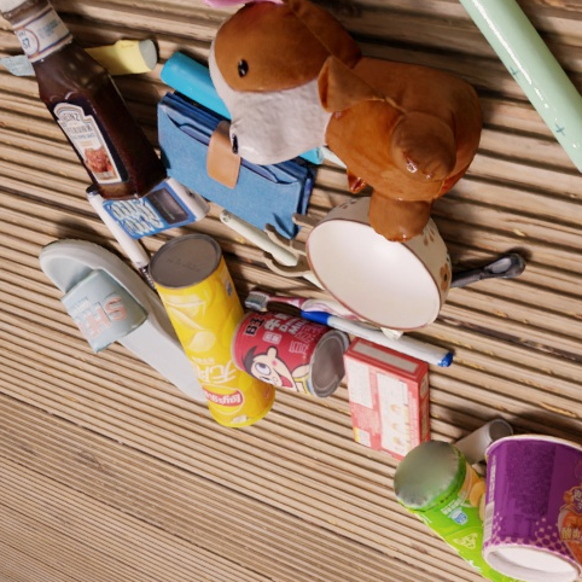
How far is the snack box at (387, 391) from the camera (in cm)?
104.5
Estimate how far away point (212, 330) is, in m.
1.040
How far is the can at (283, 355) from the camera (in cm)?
102.6
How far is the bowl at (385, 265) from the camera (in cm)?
83.4
